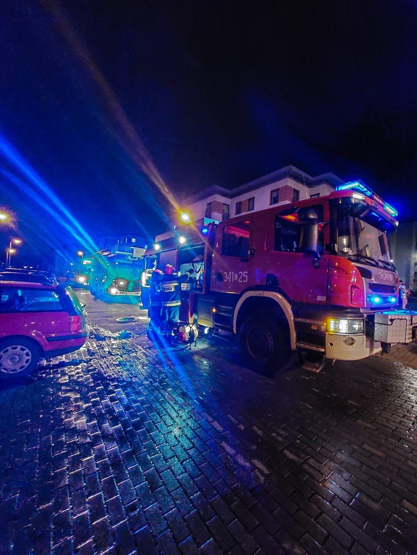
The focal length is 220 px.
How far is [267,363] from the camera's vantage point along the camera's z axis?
435 cm

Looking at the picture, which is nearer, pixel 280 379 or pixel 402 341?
pixel 402 341

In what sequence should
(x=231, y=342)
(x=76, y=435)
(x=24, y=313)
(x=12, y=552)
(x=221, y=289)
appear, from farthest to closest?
(x=231, y=342) > (x=221, y=289) > (x=24, y=313) > (x=76, y=435) > (x=12, y=552)

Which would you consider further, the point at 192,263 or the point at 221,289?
the point at 192,263

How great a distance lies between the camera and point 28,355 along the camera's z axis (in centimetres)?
395

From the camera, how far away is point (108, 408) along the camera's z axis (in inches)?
126

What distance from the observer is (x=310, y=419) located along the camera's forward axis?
3070 mm

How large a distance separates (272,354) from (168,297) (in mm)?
3198

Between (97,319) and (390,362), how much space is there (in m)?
9.80

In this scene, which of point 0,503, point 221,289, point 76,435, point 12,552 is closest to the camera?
point 12,552

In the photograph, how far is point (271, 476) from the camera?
2156 mm

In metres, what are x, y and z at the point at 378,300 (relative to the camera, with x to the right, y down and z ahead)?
(2.82, 0.38, 3.69)

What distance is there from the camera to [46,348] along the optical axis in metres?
4.11

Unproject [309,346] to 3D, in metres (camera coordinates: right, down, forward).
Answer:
(1.66, 1.13, 3.64)

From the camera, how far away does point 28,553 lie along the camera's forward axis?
1.49 meters

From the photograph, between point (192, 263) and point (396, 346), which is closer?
point (396, 346)

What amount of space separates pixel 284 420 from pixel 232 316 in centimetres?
236

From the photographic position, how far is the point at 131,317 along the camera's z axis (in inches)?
394

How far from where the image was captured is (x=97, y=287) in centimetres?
1706

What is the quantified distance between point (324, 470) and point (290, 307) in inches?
88.3

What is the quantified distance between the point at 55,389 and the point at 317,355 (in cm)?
440

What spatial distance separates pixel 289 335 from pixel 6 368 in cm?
497

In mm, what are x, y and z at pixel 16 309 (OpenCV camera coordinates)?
(-3346, 560, 3875)
